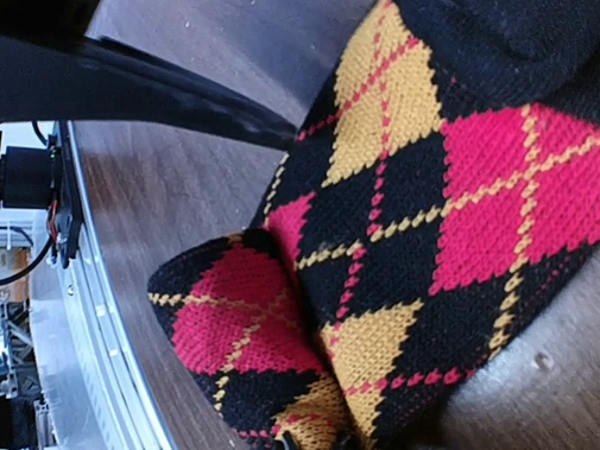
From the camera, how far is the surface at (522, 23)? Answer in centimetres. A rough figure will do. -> around 6 centimetres
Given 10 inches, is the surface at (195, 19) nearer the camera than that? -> yes
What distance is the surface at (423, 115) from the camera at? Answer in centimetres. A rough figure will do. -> around 7 centimetres
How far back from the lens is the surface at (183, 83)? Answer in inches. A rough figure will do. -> around 3 inches
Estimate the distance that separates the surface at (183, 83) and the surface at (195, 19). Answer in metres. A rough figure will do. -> around 0.11 metres
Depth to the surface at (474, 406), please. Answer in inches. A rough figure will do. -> around 3 inches
